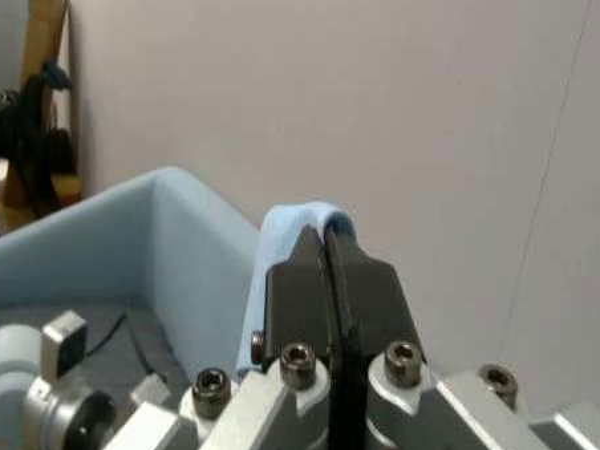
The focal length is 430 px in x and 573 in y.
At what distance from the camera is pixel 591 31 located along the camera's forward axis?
0.490 meters

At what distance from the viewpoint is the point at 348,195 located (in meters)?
0.825

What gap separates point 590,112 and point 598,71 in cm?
3.3

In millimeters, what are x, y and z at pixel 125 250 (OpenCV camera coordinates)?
(-581, 62, 1399)

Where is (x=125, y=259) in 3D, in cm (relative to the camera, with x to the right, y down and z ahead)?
(-58.4, 8.6, 140.3)

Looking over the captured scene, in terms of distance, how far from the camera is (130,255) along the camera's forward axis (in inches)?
55.60

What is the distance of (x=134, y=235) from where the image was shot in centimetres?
140.8

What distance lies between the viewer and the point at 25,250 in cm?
122.4

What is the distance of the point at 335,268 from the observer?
0.414 feet

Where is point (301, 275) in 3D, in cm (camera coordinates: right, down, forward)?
(0.0, 1.1, 12.3)

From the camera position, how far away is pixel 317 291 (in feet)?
0.386

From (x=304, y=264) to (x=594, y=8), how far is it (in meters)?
0.515

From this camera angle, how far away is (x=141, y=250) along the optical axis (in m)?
1.431

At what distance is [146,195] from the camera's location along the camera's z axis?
4.626 feet
